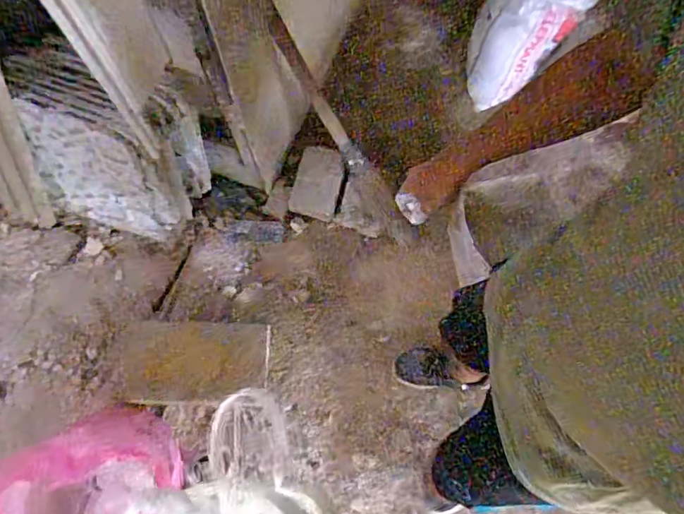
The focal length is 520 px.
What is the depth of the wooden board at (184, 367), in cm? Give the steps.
Opposite edges: (116, 358), (270, 358)
Actual size ≈ 41.5 cm
Apparent size = 270 - 116 = 154 px
Depth = focal length × actual size / apparent size = 520 × 41.5 / 154 = 140.1 cm
